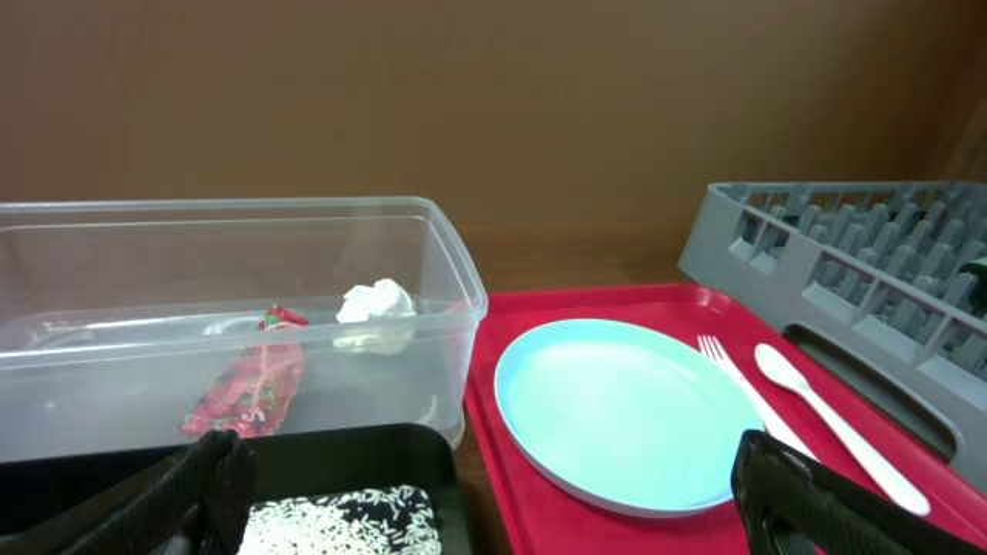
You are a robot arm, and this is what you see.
The gap between the jaw tips and the light-blue plate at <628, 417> is about 11.1 inches.
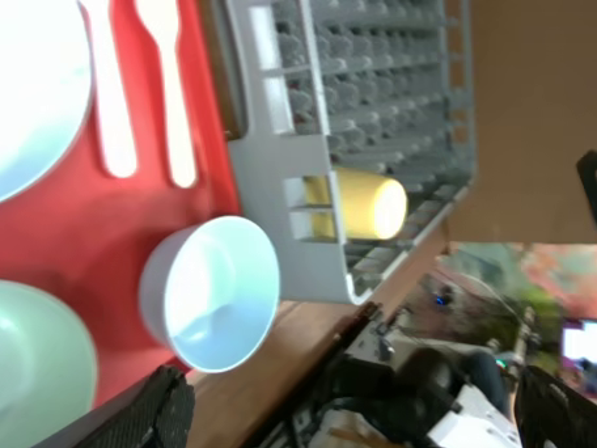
The gap between the jaw tips and the plate at <15, 349> is about 9.3 inches.
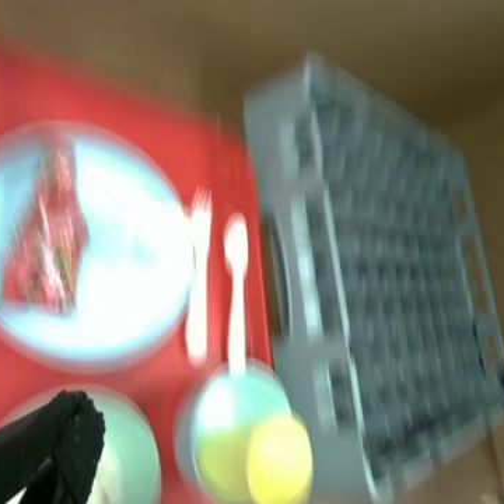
The gap between the jaw tips and the plate at <136, 275> is about 13.6 inches.
